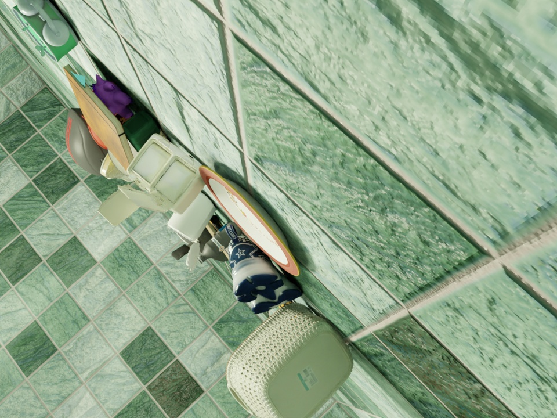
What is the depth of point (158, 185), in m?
0.877
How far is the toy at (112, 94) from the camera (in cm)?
105.4
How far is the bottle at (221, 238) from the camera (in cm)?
110.8
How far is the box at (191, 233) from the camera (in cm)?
116.2
